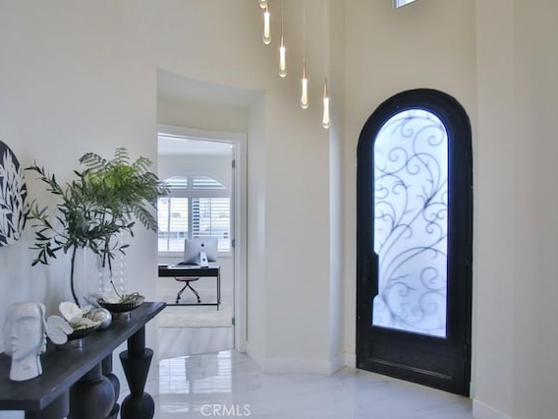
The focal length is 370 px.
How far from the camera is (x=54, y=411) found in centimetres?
146

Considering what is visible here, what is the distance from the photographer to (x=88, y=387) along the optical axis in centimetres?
184

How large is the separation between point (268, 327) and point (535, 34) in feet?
10.2

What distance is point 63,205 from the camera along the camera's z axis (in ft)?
6.73

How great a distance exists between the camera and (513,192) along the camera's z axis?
256 centimetres

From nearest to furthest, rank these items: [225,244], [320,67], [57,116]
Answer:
1. [57,116]
2. [320,67]
3. [225,244]

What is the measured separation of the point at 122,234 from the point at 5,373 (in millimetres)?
1372

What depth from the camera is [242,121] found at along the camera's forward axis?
4133 mm

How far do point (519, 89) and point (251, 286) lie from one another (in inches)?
115

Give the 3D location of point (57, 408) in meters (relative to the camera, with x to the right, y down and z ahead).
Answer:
(-0.89, 0.80, 1.47)

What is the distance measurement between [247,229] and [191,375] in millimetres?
1553

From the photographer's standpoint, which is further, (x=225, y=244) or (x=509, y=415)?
(x=225, y=244)

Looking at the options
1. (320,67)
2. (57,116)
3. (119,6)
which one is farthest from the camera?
(320,67)

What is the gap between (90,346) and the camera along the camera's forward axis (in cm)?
176

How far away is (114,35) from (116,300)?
191cm

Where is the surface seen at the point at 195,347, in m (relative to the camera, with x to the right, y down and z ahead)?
(-0.97, 1.59, 4.24)

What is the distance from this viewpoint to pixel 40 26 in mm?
2155

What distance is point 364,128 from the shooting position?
3.64 meters

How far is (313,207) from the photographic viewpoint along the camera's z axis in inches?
139

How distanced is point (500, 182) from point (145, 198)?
241cm

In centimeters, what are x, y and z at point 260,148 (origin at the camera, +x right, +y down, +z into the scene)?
(-18, -61, 369)

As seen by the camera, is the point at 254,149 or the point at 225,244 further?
the point at 225,244

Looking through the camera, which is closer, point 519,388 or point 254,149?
point 519,388
